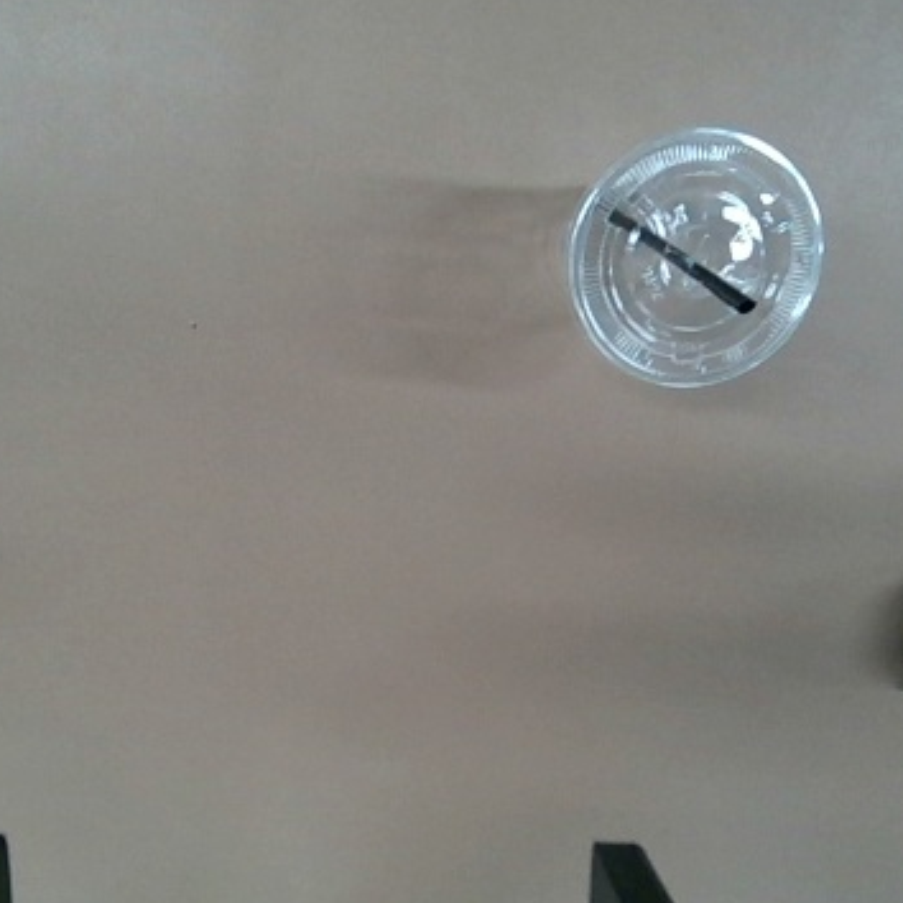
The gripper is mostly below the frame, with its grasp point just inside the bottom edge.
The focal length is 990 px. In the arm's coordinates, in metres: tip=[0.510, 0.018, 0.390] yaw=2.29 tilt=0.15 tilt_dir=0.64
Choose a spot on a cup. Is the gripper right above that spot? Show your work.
Cup: pixel (700, 258)
Spot straight below the gripper: (356, 427)
Gap right in the image ≈ 0.138 m
Gap up in the image ≈ 0.091 m
Image right, in the arm's axes = (cos(yaw), sin(yaw)) = (cos(2.29), sin(2.29)) = (-0.659, 0.752)
Image up, in the arm's axes = (-sin(yaw), cos(yaw)) = (-0.752, -0.659)
Move = gap right × image right + gap up × image up = 0.138 × (-0.659, 0.752) + 0.091 × (-0.752, -0.659) = (-0.159, 0.044) m
New position = tip + move = (0.510, 0.018) + (-0.159, 0.044) = (0.351, 0.062) m
Distance to move = √((-0.159)² + 0.044²) = 0.165 m
Lined up (within 0.02 m)? 0.165 ≥ 0.02, so no
